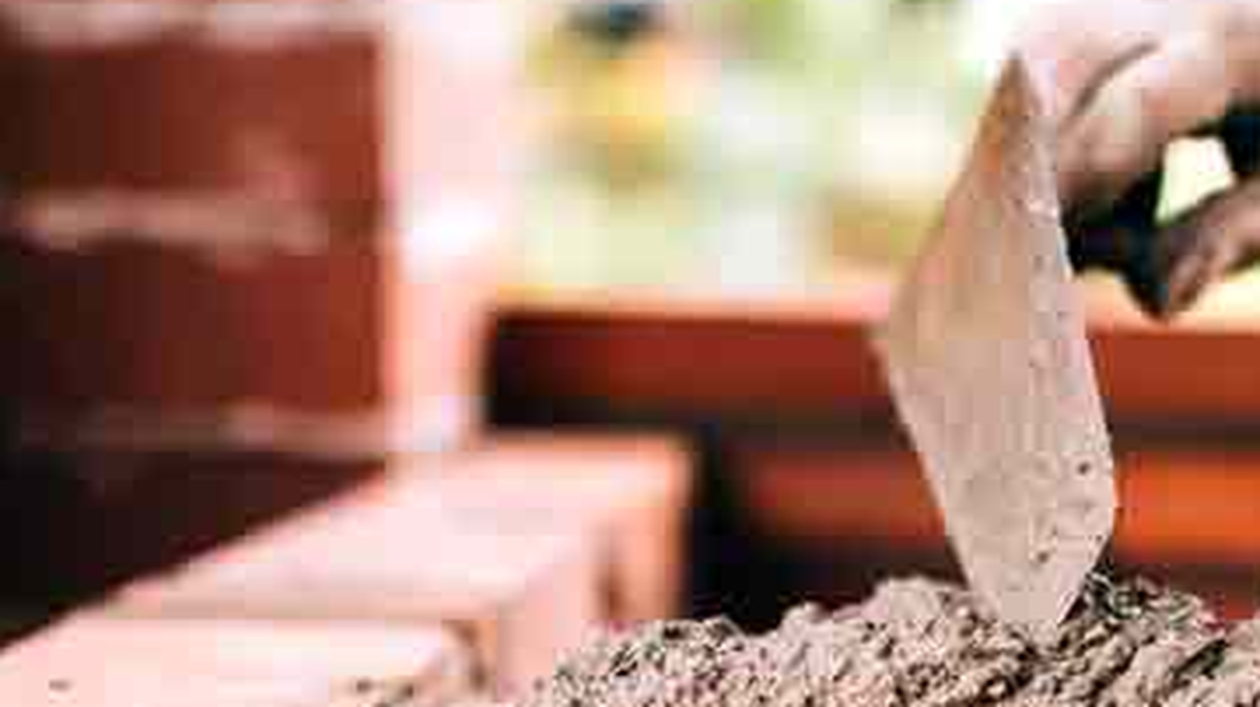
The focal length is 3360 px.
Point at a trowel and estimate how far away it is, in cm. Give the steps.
Location: (1006, 376)
Edge pixels: (1006, 68), (1034, 635)
Apparent size = sqrt((1034 - 1006)^2 + (635 - 68)^2) = 568 px
True size: about 12.5 cm
Depth = focal length * true size / apparent size = 3360 * 12.5 / 568 = 73.9 cm
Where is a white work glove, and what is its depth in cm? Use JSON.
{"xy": [1223, 89], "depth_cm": 86.7}
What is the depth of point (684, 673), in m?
0.704
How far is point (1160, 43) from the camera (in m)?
0.864
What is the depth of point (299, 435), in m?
1.171
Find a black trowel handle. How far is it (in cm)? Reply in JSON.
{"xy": [1163, 239], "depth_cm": 88.0}
